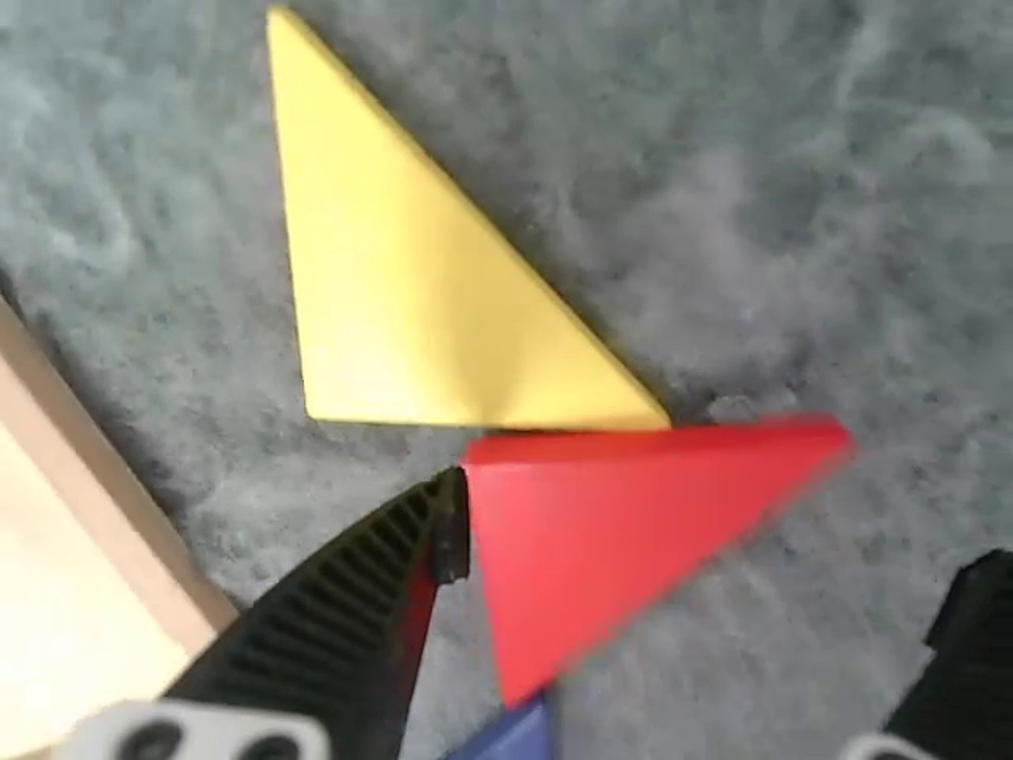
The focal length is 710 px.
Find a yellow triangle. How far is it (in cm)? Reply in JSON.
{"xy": [431, 325], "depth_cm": 13.3}
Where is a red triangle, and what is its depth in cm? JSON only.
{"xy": [589, 521], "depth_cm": 14.4}
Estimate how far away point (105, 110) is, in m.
0.125
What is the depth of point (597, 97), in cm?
12.1
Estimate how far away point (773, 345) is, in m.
0.136
